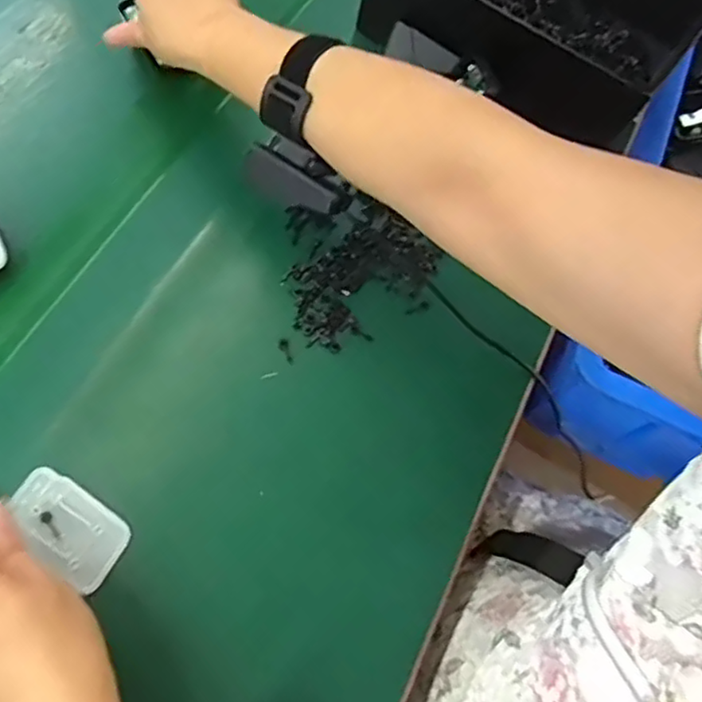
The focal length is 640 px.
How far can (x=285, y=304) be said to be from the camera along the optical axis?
0.43 m

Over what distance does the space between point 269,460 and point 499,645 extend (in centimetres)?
16.9

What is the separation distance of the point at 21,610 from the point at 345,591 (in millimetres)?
173

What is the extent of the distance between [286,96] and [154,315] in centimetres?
16.6

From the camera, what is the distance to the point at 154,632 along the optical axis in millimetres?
349

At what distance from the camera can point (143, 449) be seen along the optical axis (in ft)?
1.25

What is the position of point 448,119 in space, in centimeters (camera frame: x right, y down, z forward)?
(4.7, -11.4, 31.1)

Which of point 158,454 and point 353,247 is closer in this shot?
point 158,454

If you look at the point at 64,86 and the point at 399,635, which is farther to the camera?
the point at 64,86

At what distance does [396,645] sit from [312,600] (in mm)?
51

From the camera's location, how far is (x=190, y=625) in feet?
1.17

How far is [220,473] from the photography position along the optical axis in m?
0.38

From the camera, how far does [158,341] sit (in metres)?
0.41

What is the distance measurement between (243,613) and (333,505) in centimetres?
7.7

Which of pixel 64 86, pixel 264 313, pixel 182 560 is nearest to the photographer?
pixel 182 560

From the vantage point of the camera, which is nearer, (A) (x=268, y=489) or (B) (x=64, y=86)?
(A) (x=268, y=489)

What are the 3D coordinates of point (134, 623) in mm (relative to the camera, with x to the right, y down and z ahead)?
(-116, 144, 346)

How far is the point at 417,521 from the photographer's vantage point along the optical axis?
0.40m

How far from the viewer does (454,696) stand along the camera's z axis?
1.310 ft

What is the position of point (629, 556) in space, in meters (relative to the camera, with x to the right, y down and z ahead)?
(0.101, 0.074, 0.261)

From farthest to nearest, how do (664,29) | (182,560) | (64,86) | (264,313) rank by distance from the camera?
(664,29)
(64,86)
(264,313)
(182,560)

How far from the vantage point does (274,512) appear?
1.264 feet

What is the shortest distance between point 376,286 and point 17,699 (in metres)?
0.31
